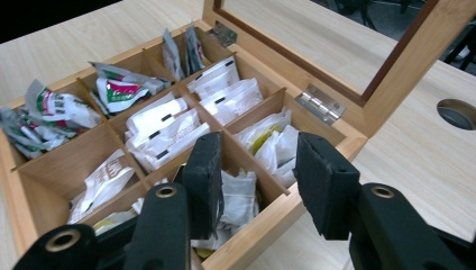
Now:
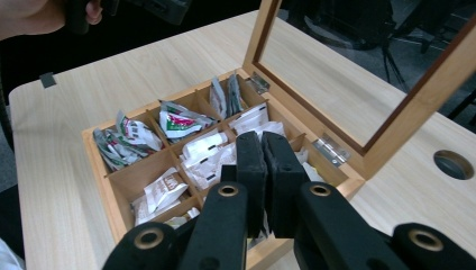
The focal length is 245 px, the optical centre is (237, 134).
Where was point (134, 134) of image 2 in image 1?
[58, 110]
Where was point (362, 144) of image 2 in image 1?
[359, 91]
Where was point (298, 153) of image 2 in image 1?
[278, 115]
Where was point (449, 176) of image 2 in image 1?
[458, 127]
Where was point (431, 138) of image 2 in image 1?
[432, 88]
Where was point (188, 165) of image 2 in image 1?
[136, 144]
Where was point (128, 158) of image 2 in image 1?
[52, 142]
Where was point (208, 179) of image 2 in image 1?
[158, 157]
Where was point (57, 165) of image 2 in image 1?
out of view
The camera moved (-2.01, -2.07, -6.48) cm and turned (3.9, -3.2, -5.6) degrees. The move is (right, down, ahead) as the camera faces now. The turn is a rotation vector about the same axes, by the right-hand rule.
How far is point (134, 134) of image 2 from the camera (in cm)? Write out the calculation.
Match in image 1: (58, 110)
Lens distortion: small
With the camera's turn undone = (58, 110) rotated by (-3.9, 3.2, 5.6) degrees = (81, 111)
Parallax in x = 81 - 134 = -53 px
Pixels from centre = 81 - 237 = -156 px
Depth = (focal length * move right - pixels from centre * move ahead) / parallax = (245 * (-2.01) - (-156) * (-6.48)) / (-53) = (-492.45 - 1010.88) / (-53) = -1503.33 / (-53) = 28.4 cm
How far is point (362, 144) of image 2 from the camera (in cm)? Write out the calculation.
Match in image 1: (359, 91)
Lens distortion: small
With the camera's turn undone = (359, 91) rotated by (-3.9, 3.2, 5.6) degrees = (378, 120)
Parallax in y = 120 - 144 = -24 px
Pixels from centre = 120 - 134 = -14 px
Depth = (focal length * move down - pixels from centre * move ahead) / parallax = (245 * (-2.07) - (-14) * (-6.48)) / (-24) = (-507.15 - 90.72) / (-24) = -597.87 / (-24) = 24.9 cm
